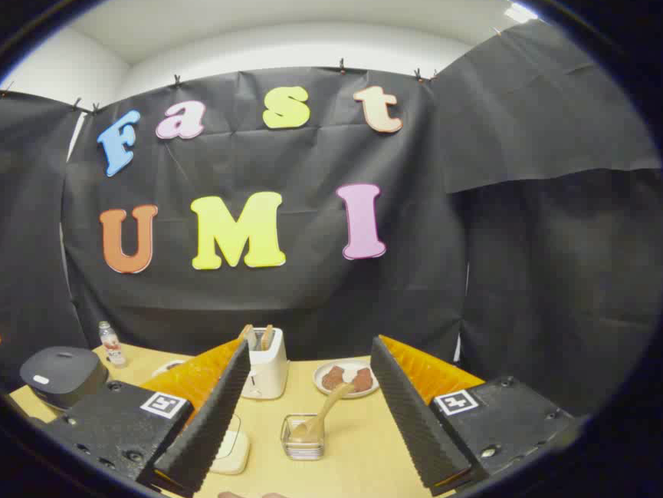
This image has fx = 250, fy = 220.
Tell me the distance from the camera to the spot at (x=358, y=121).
Roughly 37.3 inches from the viewpoint.
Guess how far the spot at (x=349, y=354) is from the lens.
Roughly 37.8 inches.
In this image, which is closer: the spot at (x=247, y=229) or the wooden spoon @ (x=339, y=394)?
Closer: the wooden spoon @ (x=339, y=394)
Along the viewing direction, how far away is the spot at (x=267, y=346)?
That's 24.2 inches.
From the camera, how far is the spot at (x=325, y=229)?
Roughly 37.0 inches.
